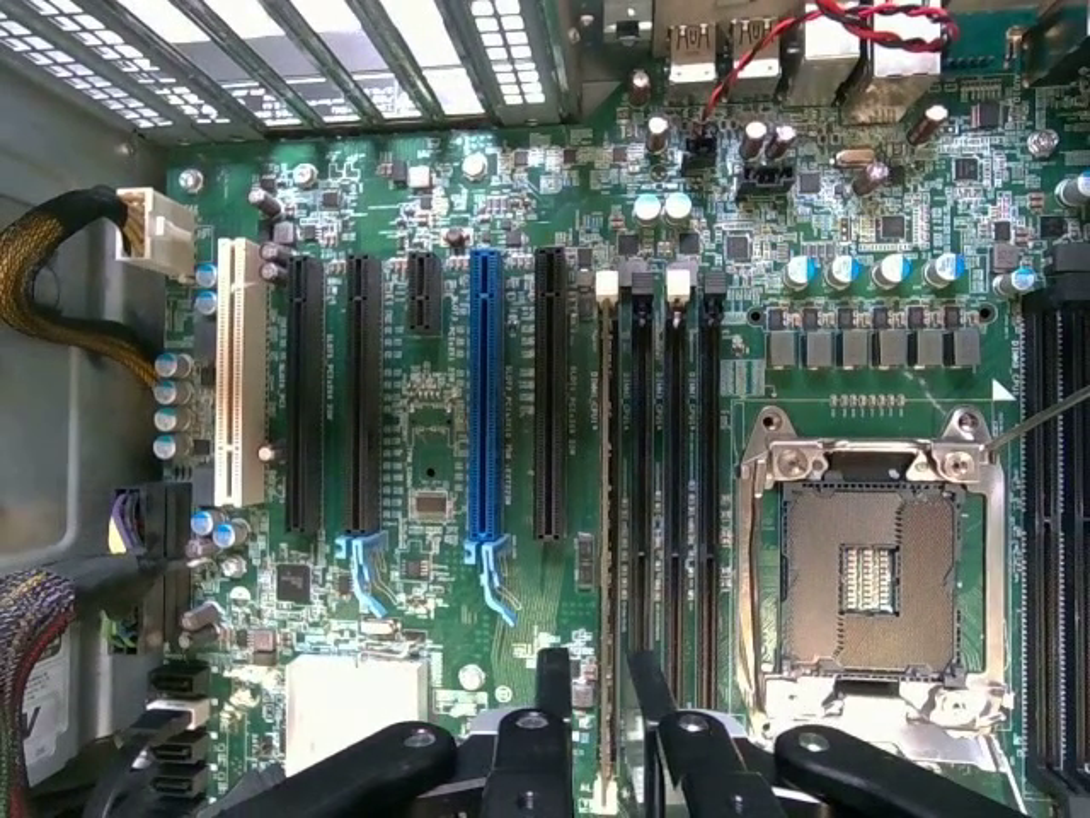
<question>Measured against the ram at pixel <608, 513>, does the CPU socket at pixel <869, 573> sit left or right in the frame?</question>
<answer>right</answer>
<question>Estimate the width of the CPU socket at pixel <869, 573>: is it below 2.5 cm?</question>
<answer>no</answer>
